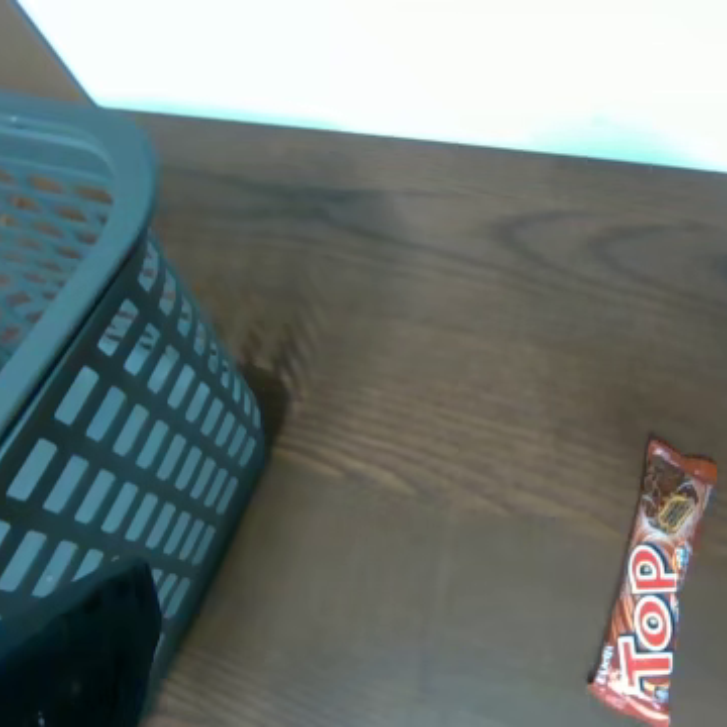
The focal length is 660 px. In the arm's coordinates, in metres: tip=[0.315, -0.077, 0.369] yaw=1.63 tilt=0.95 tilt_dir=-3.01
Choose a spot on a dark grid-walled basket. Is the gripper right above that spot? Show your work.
Dark grid-walled basket: at (39, 417)
Spot straight below the gripper: (515, 687)
Offset right in the image ≈ -0.183 m
Offset up in the image ≈ 0.087 m
Image right, in the arm's axes = (cos(yaw), sin(yaw)) = (cos(1.63), sin(1.63)) = (-0.059, 0.998)
Image up, in the arm's axes = (-sin(yaw), cos(yaw)) = (-0.998, -0.059)
Move = offset right × image right + offset up × image up = -0.183 × (-0.059, 0.998) + 0.087 × (-0.998, -0.059) = (-0.076, -0.188) m
New position = tip + move = (0.315, -0.077) + (-0.076, -0.188) = (0.239, -0.265) m
Length of the move = √((-0.076)² + (-0.188)²) = 0.203 m
Lined up (within 0.02 m)? 0.203 ≥ 0.02, so no
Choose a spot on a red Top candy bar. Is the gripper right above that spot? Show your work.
Red Top candy bar: at (635, 665)
Spot straight below the gripper: (515, 687)
Offset right in the image ≈ 0.076 m
Offset up in the image ≈ 0.013 m
Image right, in the arm's axes = (cos(yaw), sin(yaw)) = (cos(1.63), sin(1.63)) = (-0.059, 0.998)
Image up, in the arm's axes = (-sin(yaw), cos(yaw)) = (-0.998, -0.059)
Move = offset right × image right + offset up × image up = 0.076 × (-0.059, 0.998) + 0.013 × (-0.998, -0.059) = (-0.017, 0.075) m
New position = tip + move = (0.315, -0.077) + (-0.017, 0.075) = (0.298, -0.002) m
Length of the move = √((-0.017)² + 0.075²) = 0.077 m
Lined up (within 0.02 m)? 0.077 ≥ 0.02, so no
